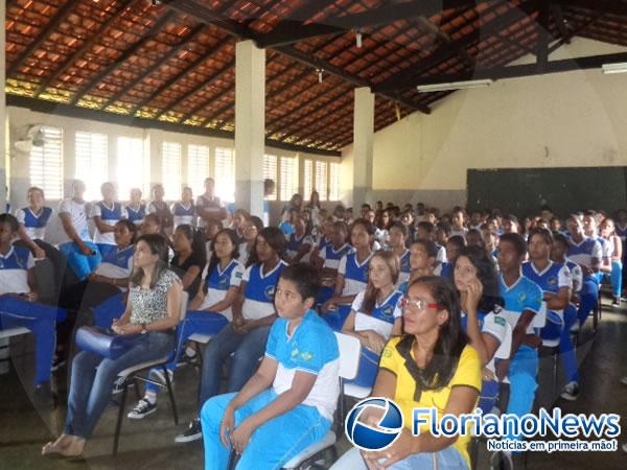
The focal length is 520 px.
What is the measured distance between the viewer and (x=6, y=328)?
3029 mm

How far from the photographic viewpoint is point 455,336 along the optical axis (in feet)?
5.32

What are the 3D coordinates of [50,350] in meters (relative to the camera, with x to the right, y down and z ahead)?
(-1.59, 0.70, 3.17)

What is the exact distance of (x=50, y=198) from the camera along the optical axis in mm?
7906

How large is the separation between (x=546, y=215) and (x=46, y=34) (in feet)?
24.2

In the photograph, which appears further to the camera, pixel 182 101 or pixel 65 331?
pixel 182 101

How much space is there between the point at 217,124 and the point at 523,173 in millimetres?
6986

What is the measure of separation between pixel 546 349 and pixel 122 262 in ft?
9.52

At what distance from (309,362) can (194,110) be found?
8470 millimetres

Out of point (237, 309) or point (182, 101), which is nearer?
point (237, 309)

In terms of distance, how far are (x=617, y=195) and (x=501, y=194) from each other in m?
2.37

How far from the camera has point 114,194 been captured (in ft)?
18.2

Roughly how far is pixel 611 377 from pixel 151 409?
3.08 metres

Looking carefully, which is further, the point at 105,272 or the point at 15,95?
the point at 15,95

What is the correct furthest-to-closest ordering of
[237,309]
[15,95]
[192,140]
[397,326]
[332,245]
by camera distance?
[192,140], [15,95], [332,245], [237,309], [397,326]

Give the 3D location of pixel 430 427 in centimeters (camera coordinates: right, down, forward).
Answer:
(34, 56, 153)

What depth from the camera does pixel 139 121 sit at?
905 cm

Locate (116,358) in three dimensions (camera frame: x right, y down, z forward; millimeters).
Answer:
(-932, 586, 2477)

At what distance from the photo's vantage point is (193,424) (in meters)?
2.74

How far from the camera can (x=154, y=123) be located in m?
9.27

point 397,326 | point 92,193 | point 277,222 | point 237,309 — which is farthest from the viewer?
point 277,222

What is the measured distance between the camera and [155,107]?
9.02 meters

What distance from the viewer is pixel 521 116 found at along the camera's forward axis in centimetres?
1216
